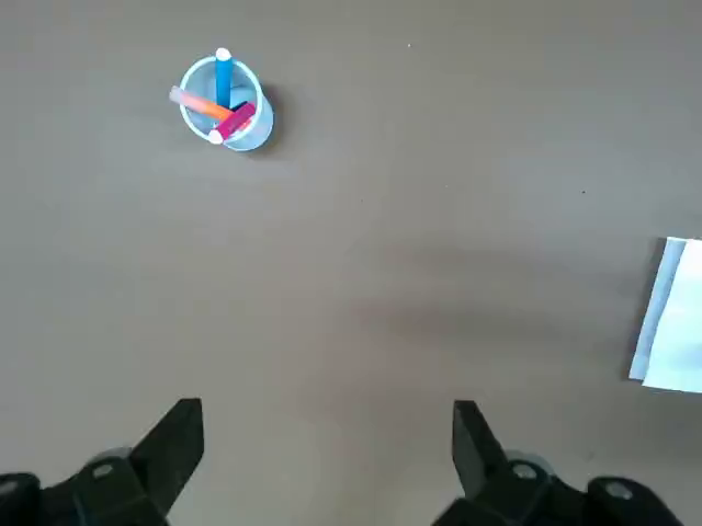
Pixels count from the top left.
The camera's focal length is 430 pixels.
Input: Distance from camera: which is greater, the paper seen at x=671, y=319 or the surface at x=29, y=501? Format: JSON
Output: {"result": "paper seen at x=671, y=319"}
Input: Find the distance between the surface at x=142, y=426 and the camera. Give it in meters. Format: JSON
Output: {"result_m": 0.631}
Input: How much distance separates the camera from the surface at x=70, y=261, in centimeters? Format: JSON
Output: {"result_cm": 58.8}
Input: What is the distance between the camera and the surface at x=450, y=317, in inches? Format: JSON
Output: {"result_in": 23.8}
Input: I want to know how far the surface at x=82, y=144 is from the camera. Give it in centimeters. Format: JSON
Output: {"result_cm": 56.2}
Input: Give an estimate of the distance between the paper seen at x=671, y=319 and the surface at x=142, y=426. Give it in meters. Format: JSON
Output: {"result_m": 0.789}
